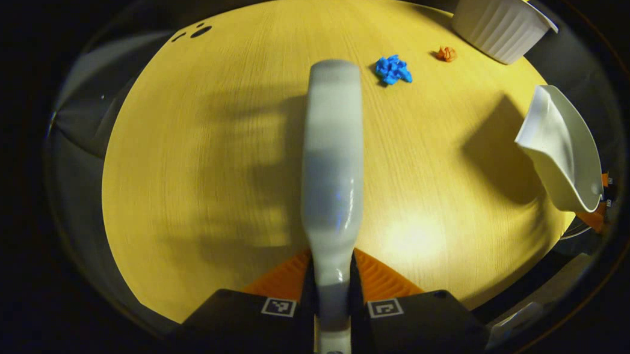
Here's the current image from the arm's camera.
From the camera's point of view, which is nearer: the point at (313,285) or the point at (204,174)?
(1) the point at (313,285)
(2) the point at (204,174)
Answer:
(1) the point at (313,285)
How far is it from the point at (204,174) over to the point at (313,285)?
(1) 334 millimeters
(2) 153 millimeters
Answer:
(2) 153 millimeters
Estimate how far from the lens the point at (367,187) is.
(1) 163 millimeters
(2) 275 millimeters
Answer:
(1) 163 millimeters
